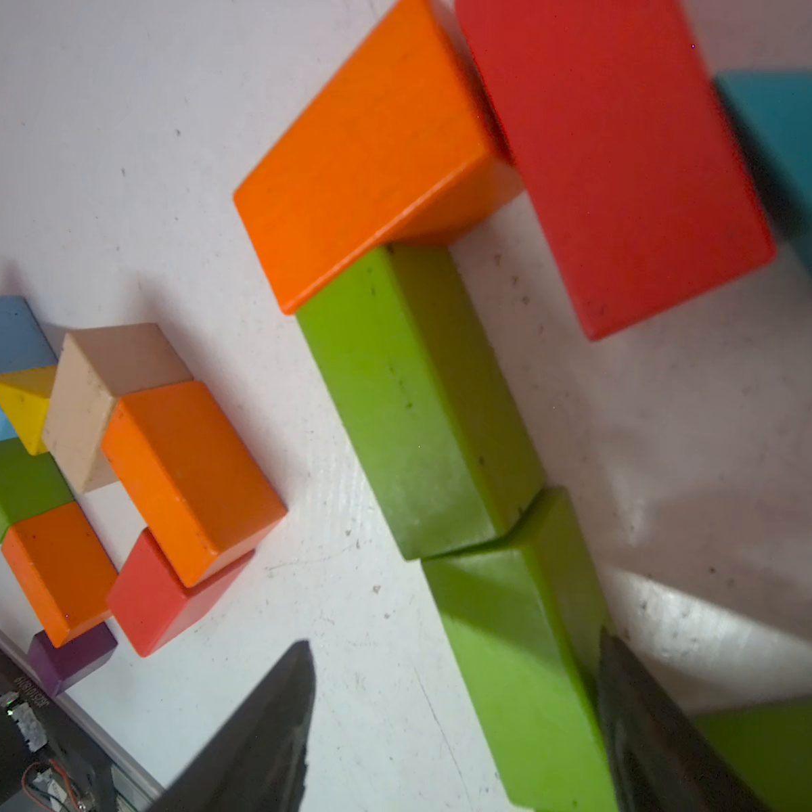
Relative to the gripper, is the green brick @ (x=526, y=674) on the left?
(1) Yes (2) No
(2)
